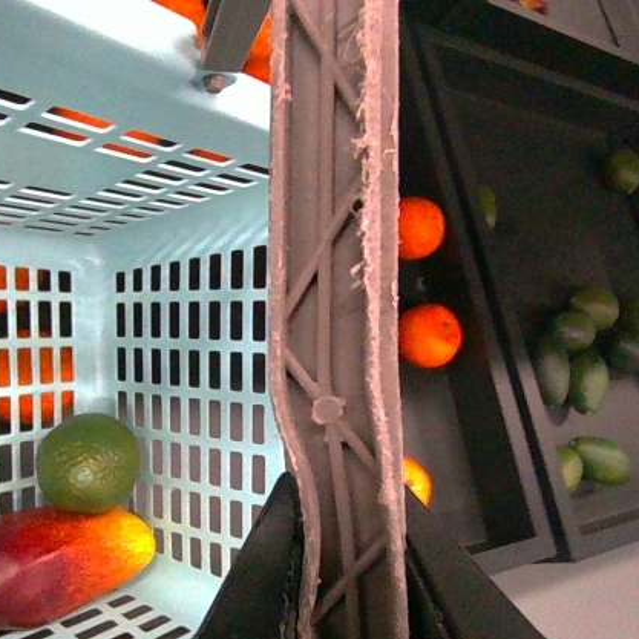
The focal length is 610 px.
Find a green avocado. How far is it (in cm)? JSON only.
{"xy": [86, 462], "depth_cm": 32.6}
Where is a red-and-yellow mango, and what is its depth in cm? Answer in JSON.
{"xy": [37, 564], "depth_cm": 30.2}
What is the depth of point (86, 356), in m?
0.378
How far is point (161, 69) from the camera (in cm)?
17.5
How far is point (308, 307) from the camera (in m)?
0.079
